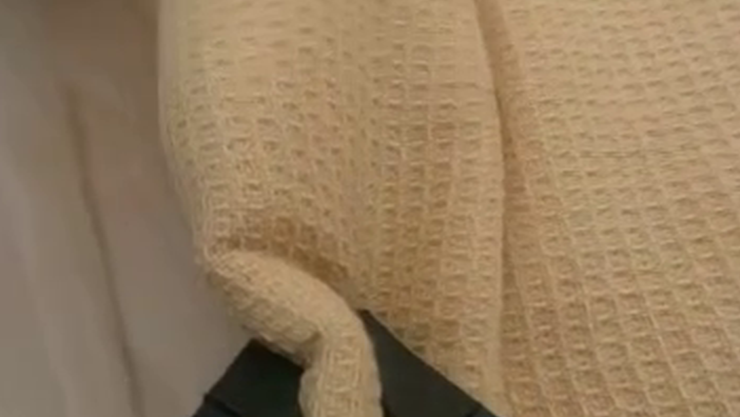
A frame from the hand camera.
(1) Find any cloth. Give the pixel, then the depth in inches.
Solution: (334, 371), 3.1in
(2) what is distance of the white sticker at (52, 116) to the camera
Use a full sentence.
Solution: This image doesn't seem to have a white sticker in it.
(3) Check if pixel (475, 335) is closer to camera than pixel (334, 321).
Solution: No.
